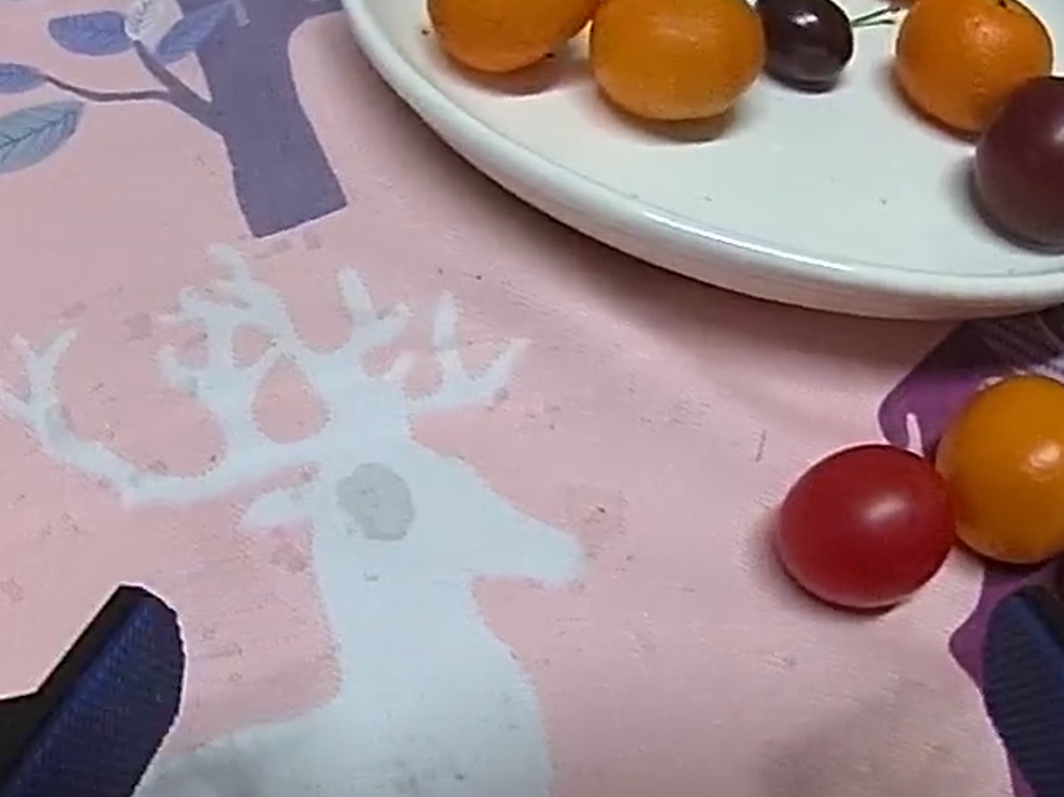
(1) If the cherry tomato at (x=865, y=526) were pushed directly away from the centre of the photo, which way would it move in the image, right or left?
Solution: Right
(2) If this photo were rotated 90 degrees counterclockwise, would the white oval plate at (x=812, y=200) end up nearer the bottom or top?
Solution: Top
